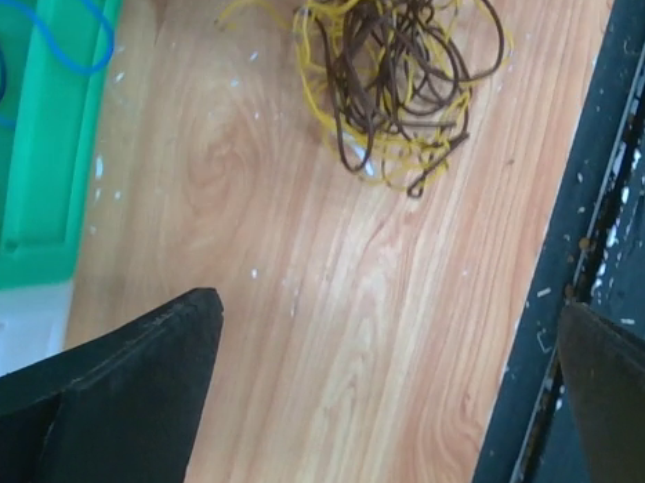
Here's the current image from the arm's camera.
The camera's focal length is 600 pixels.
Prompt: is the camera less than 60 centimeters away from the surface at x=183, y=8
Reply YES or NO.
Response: YES

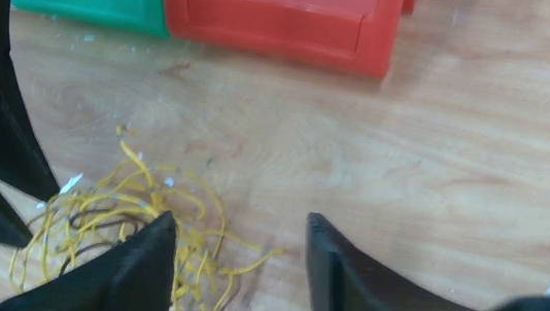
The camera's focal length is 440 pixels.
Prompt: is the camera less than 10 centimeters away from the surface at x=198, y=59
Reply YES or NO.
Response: NO

